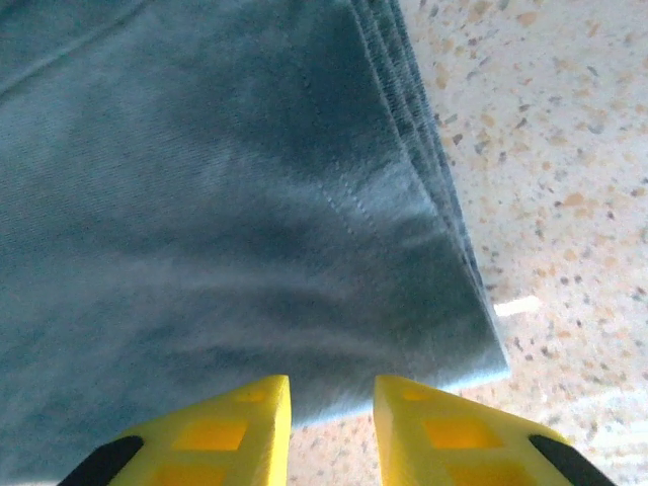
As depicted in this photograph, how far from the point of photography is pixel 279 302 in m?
0.116

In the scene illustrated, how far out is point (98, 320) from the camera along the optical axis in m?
0.127

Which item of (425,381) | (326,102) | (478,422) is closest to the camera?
(478,422)

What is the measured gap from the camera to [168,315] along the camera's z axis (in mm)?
123

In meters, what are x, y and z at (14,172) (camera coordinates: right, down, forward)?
(-0.087, -0.021, 0.110)

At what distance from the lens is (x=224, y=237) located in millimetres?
110

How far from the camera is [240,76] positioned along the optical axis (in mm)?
92

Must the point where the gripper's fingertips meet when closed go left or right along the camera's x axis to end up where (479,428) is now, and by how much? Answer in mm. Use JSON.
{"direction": "right", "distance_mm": 25}

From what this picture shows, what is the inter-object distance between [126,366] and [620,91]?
15.7 centimetres

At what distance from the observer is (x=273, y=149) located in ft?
0.321

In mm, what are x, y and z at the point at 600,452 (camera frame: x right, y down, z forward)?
(88, 66, 126)

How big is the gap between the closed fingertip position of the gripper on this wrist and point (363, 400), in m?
0.036

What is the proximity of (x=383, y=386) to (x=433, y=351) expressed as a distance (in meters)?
0.037

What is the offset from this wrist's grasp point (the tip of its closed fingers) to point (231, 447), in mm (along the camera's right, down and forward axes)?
(-19, 2, -21)

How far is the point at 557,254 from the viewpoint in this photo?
10.2cm

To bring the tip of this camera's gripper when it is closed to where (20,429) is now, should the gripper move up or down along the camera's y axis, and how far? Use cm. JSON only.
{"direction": "down", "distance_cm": 3.4}

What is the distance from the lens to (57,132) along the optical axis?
0.104m

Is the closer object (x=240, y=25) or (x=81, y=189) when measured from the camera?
(x=240, y=25)

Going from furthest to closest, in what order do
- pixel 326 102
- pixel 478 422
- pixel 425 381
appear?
1. pixel 425 381
2. pixel 326 102
3. pixel 478 422

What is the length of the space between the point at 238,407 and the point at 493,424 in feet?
0.148

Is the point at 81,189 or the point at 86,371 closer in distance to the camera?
the point at 81,189

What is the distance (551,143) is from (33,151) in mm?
132

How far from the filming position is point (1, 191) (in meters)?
0.113

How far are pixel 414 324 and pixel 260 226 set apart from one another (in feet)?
0.167

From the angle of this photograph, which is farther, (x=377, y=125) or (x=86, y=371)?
(x=86, y=371)

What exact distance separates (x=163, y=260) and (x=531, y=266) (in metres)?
0.102

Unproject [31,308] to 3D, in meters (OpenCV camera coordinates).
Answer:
(-0.096, 0.020, 0.128)
